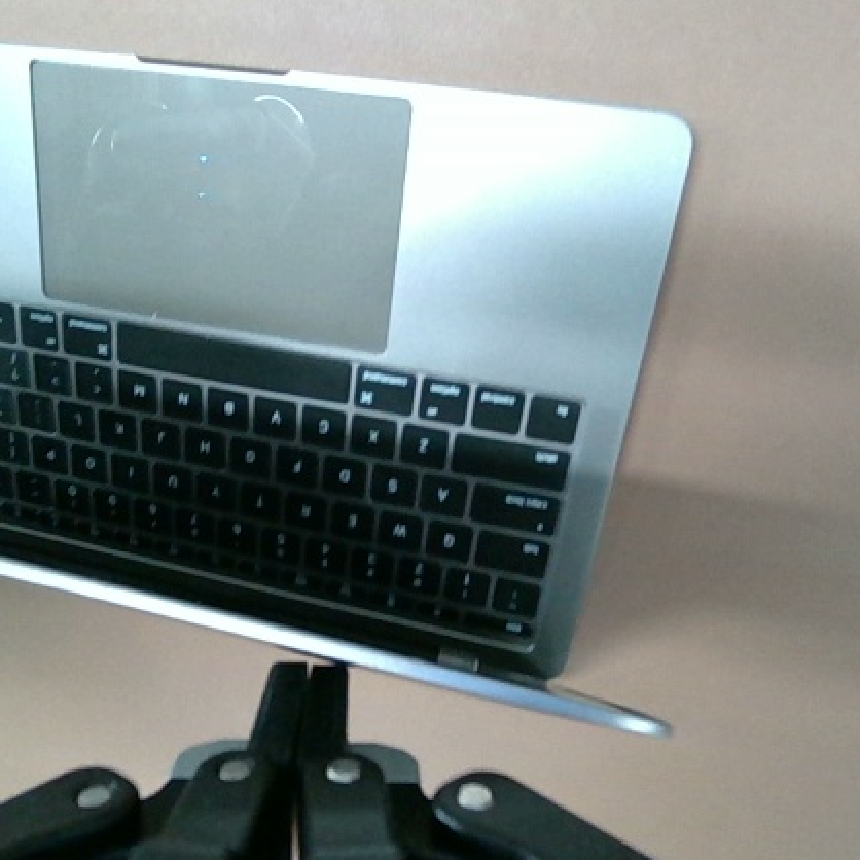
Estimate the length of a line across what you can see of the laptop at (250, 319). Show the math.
Real span ≈ 20.7 cm
Edge pixels: (220, 629), (275, 70)
Span in pixels = √((275 - 220)² + (629 - 70)²) = 562 px
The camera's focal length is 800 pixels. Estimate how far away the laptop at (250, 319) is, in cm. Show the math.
Depth = focal length · real span / span in pixels = 800 · 20.7 / 562 = 29.5 cm
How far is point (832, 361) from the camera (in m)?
0.252
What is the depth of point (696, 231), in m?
0.248
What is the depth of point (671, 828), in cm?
33.2
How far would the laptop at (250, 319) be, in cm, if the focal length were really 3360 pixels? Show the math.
Depth = focal length · real span / span in pixels = 3360 · 20.7 / 562 = 123.8 cm
